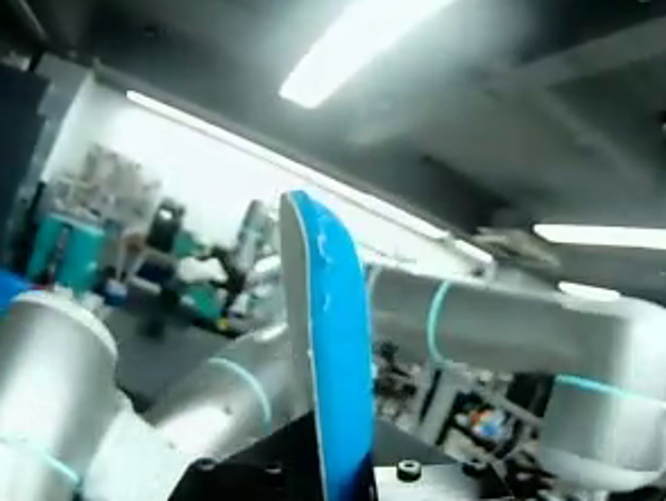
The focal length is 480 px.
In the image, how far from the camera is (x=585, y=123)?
3136 mm

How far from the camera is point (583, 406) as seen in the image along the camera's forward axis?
0.38 metres

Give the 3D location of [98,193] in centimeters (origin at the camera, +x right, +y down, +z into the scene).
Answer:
(-243.1, -58.5, 453.4)

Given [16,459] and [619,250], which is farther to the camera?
[619,250]

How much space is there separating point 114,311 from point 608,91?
320.9 centimetres

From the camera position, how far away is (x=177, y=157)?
189.70 inches

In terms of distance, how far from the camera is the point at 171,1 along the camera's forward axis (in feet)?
11.46

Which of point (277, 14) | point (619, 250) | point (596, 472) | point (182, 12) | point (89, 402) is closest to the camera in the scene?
point (89, 402)

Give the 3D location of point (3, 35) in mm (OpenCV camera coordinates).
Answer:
(-3448, -2239, 3756)

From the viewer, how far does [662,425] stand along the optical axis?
1.230 ft

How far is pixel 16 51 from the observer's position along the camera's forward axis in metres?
4.01

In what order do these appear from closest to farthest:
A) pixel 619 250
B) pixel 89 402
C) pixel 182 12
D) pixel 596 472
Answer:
pixel 89 402
pixel 596 472
pixel 182 12
pixel 619 250

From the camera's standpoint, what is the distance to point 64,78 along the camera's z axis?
4.45 m

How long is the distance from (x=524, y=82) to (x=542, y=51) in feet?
0.94

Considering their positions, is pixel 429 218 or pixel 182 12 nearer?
pixel 182 12

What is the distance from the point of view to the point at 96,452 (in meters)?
0.29

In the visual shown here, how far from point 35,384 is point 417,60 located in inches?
135.68

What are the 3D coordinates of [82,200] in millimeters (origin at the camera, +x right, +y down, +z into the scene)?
(-2604, -517, 4493)

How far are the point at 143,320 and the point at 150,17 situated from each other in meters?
3.12

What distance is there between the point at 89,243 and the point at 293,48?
2.52 metres

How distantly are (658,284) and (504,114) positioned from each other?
3178mm

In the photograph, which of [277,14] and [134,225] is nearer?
[277,14]

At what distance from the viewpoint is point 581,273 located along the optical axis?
17.028 feet
